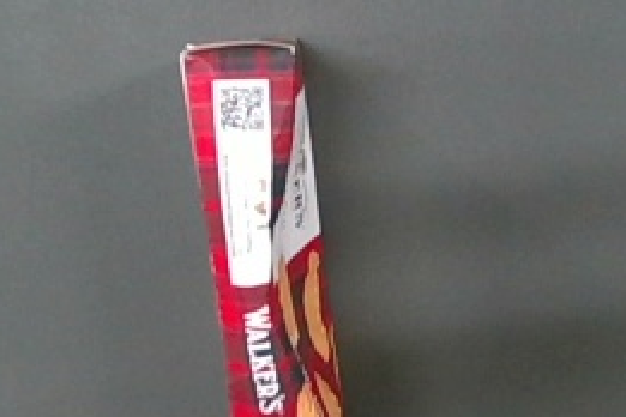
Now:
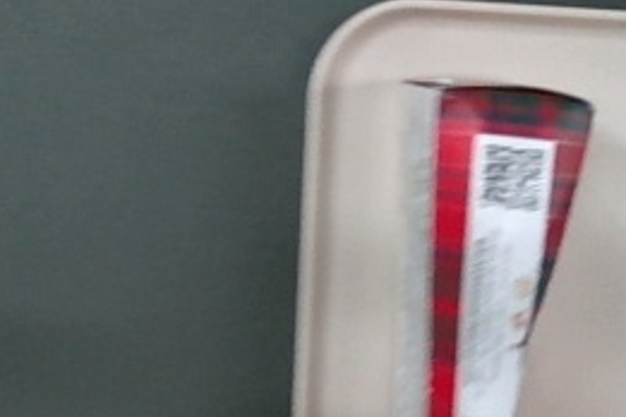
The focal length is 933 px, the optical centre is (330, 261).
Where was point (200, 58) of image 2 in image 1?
out of view
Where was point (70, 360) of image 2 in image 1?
out of view
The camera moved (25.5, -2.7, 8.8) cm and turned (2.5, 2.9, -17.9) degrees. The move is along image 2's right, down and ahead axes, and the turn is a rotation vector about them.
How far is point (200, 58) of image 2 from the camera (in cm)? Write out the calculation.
Same point in image 1: out of view, so can't triangulate
Depth: about 33.0 cm
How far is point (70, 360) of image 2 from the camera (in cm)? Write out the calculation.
Same point in image 1: out of view, so can't triangulate
Depth: about 35.2 cm
